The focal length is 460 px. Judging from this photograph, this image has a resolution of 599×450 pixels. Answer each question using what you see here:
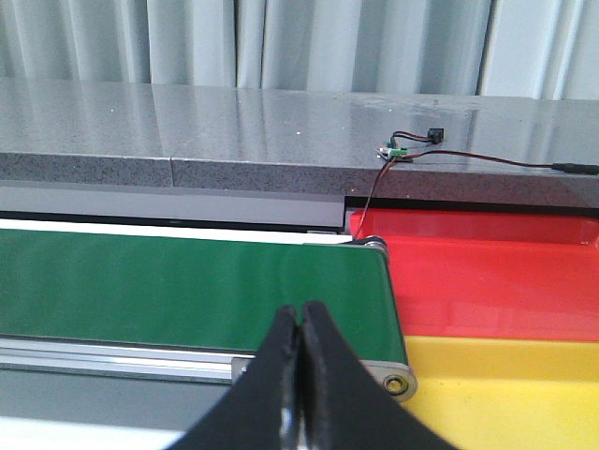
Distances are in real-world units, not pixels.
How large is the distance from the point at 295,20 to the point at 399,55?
25.4cm

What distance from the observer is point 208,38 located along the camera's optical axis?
1061 millimetres

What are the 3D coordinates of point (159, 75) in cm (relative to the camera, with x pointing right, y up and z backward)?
(-32.8, 33.2, -111.1)

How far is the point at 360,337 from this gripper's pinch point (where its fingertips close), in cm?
20.1

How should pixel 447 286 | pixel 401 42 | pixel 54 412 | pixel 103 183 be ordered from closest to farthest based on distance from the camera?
pixel 54 412 → pixel 447 286 → pixel 103 183 → pixel 401 42

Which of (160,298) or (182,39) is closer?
(160,298)

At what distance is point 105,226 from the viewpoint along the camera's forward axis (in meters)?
0.613

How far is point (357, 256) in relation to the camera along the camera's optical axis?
1.325ft

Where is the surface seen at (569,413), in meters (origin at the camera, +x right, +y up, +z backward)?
(0.198, -0.144, -0.336)

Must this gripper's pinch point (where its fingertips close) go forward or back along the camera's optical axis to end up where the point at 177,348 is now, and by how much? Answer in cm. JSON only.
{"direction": "forward", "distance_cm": 17.9}

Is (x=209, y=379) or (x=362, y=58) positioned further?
(x=362, y=58)

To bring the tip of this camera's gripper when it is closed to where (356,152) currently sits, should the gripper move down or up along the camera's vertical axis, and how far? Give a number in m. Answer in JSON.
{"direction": "up", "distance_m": 0.115}

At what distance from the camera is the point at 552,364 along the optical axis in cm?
36.4

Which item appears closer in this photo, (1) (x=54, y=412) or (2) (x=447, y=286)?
(1) (x=54, y=412)

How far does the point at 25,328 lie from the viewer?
30.8cm

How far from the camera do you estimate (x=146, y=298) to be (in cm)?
34.3

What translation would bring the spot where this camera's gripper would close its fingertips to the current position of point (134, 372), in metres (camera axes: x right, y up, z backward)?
(-0.107, -0.070, -0.181)

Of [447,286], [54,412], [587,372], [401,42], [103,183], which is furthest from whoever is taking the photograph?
[401,42]

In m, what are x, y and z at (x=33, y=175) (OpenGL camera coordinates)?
(-0.332, 0.048, -0.587)

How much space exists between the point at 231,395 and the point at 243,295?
0.910 ft

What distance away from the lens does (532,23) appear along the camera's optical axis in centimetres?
101.2

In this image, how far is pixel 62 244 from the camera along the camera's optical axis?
1.363ft

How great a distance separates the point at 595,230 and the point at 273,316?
46.5 cm

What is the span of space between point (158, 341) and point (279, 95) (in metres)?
0.798

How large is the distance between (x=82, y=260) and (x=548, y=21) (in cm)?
105.4

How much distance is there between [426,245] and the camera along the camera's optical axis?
0.579 m

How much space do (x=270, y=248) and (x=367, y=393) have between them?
0.341 meters
